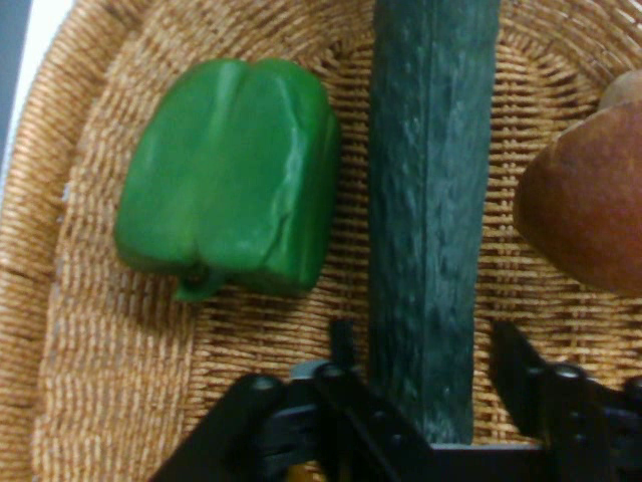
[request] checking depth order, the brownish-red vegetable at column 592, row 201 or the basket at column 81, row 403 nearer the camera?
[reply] brownish-red vegetable
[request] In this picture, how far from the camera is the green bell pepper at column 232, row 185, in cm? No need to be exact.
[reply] 20
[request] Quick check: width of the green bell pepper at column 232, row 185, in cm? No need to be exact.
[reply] 8
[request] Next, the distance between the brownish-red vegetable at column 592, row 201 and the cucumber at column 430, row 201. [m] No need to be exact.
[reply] 0.05
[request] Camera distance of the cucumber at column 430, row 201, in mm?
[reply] 181
